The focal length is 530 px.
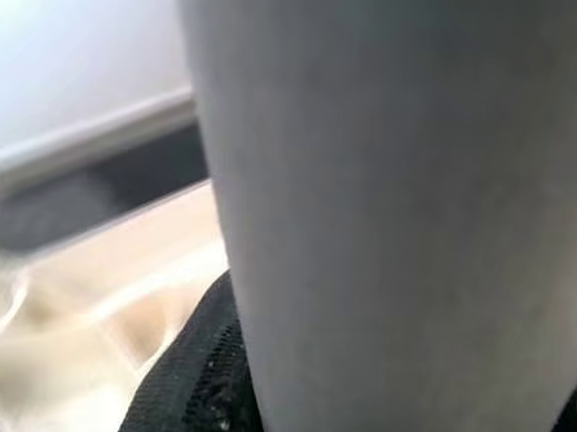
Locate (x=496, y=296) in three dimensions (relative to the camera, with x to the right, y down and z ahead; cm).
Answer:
(2.1, 0.8, 5.2)

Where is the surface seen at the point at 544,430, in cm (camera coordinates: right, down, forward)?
(2.9, 2.5, 5.9)

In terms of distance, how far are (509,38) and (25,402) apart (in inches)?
9.35

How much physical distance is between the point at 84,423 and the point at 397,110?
0.21 meters

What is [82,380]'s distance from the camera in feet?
0.75

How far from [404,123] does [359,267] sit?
1.6cm

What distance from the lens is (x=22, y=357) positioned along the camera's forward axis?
23.9 centimetres

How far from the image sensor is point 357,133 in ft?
0.15

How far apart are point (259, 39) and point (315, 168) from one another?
0.01 m

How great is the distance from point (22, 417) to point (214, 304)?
182 mm

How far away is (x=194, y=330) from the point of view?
0.239 feet

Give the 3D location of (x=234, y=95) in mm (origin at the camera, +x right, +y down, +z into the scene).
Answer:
(-5, -11, 49)

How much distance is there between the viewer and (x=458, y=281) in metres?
0.05

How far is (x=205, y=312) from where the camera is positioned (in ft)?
0.25

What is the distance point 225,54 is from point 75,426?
207 mm

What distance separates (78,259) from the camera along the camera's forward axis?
11.30 inches

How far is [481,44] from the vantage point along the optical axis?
0.04 m

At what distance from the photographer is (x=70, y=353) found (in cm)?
23.8
